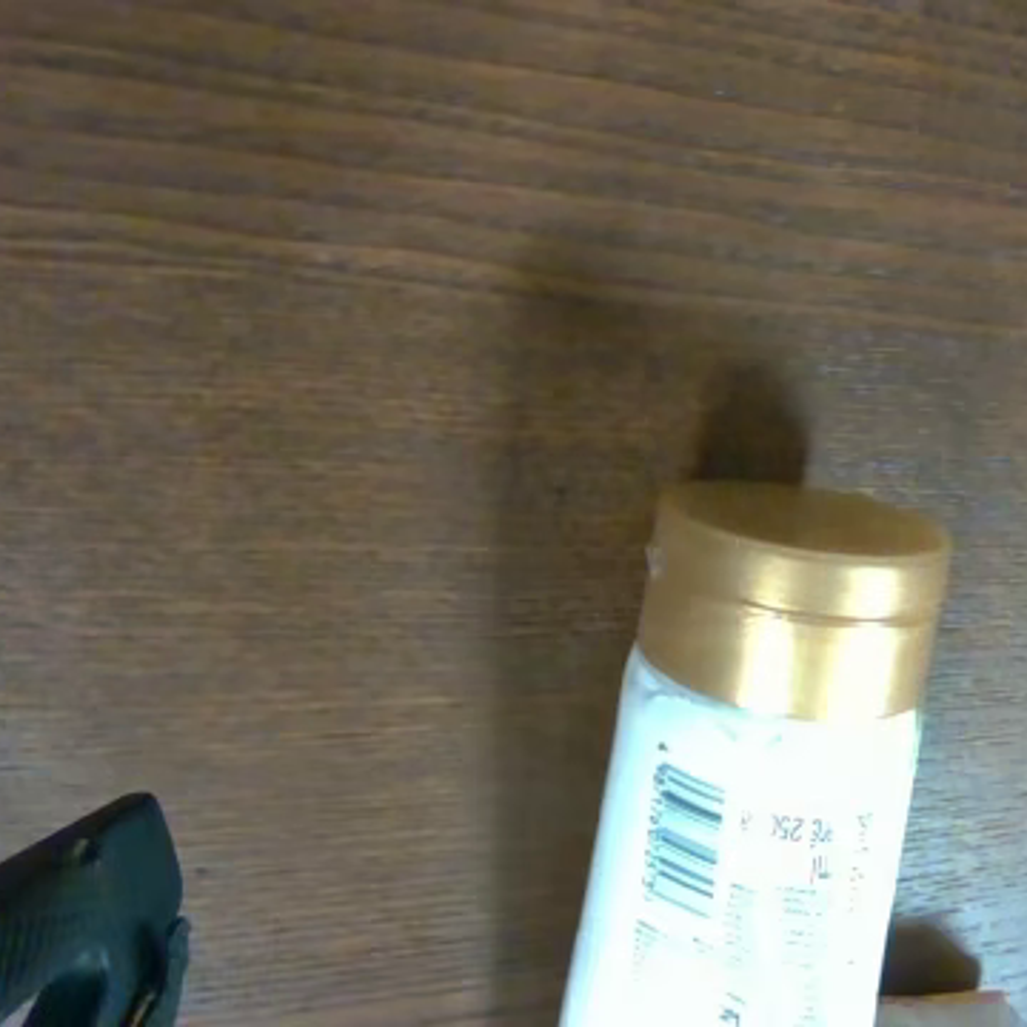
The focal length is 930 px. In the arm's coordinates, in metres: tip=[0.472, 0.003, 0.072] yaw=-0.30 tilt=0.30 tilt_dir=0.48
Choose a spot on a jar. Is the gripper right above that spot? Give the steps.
Jar: pixel (743, 882)
Where the gripper would land: (549, 592)
Error right in the picture ≈ 0.025 m
Error up in the picture ≈ -0.035 m
Picture right, in the arm's axes = (cos(yaw), sin(yaw)) = (cos(-0.30), sin(-0.30)) = (0.955, -0.296)
Picture up, in the arm's axes = (-sin(yaw), cos(yaw)) = (0.296, 0.955)
Move = error right * picture right + error up * picture up = 0.025 * (0.955, -0.296) + (-0.035) * (0.296, 0.955) = (0.014, -0.041) m
Goal = tip + move = (0.472, 0.003) + (0.014, -0.041) = (0.486, -0.038) m
Length of the move = sqrt(0.014^2 + (-0.041)^2) = 0.043 m
Lined up (within 0.02 m)? 0.043 >= 0.02, so no
